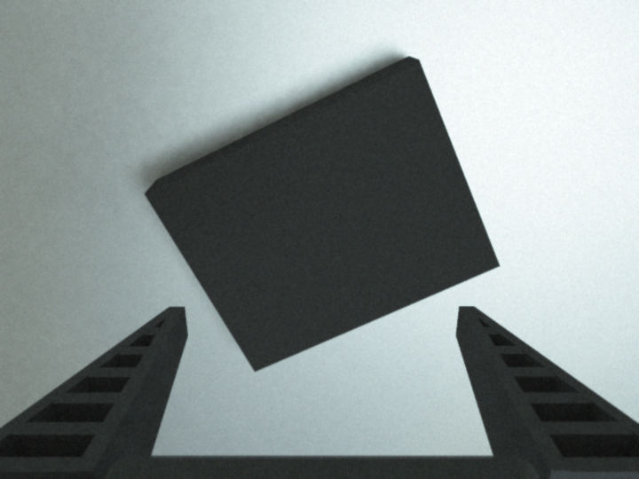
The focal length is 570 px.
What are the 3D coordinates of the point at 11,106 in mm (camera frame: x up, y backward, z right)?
(71, -305, -164)

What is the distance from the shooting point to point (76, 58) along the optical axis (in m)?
0.30

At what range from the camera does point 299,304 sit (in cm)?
32.2

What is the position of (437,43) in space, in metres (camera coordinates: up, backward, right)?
(0.103, -0.302, 0.062)

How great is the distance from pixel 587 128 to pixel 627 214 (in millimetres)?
61

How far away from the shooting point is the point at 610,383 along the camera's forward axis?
38.5 cm

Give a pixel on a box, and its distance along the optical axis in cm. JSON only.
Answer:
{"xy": [327, 216], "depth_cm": 30.4}

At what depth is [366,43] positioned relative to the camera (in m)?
0.30

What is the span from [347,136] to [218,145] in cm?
7.5

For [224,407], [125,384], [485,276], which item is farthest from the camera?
[224,407]

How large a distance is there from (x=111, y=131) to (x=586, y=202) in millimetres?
274

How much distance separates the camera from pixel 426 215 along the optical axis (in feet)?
1.00

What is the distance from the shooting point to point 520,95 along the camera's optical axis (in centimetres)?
31.3

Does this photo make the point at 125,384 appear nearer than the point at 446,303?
Yes

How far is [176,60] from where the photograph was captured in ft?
0.98

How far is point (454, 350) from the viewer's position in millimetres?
371

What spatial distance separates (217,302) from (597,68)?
0.24 meters

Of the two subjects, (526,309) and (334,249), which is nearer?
(334,249)
